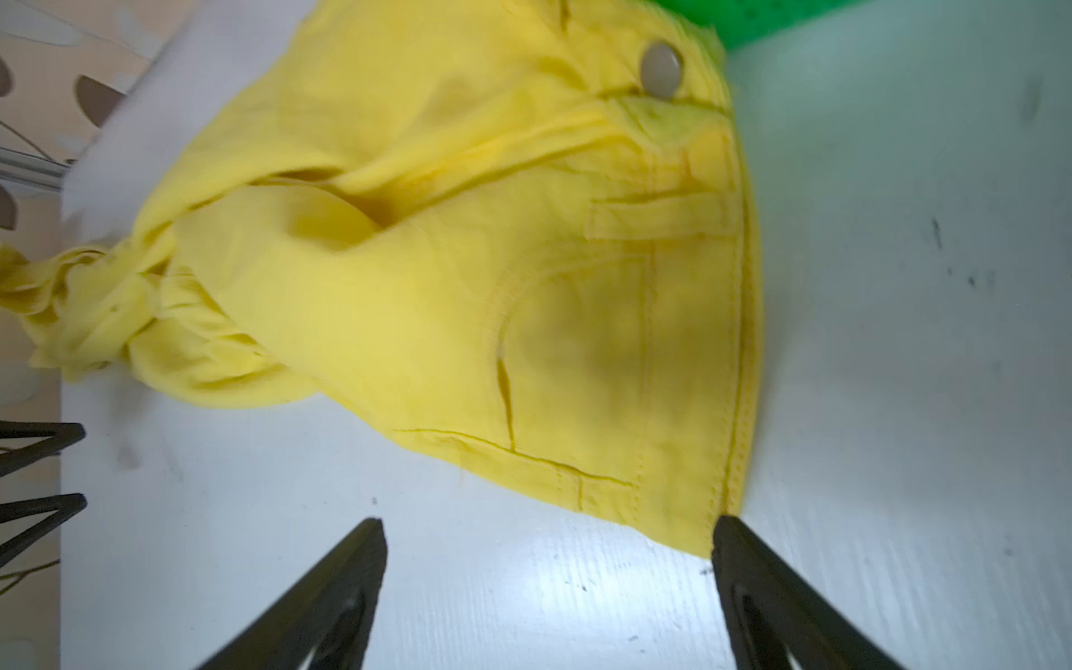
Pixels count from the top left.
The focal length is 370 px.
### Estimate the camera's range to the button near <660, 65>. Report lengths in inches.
5.7 inches

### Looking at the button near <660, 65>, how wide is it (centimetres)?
1.6 centimetres

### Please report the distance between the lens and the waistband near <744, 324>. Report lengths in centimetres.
14.0 centimetres

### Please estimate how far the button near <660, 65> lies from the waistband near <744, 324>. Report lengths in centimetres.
9.9 centimetres

